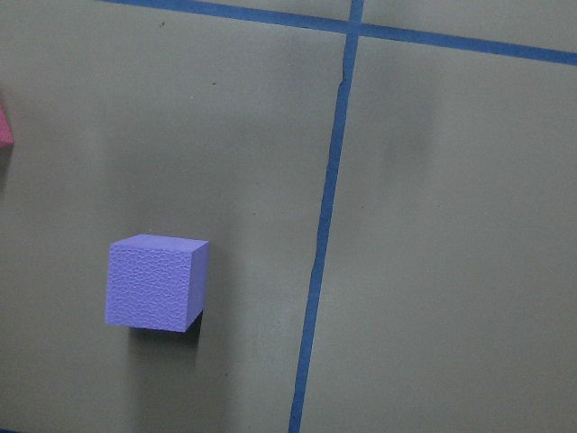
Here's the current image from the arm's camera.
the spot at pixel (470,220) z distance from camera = 35.2 centimeters
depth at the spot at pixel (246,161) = 35.2 centimeters
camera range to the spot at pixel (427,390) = 36.5 centimeters
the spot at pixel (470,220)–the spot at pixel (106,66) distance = 33.2 centimeters
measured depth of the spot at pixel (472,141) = 34.7 centimeters
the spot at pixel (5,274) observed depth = 36.3 centimeters
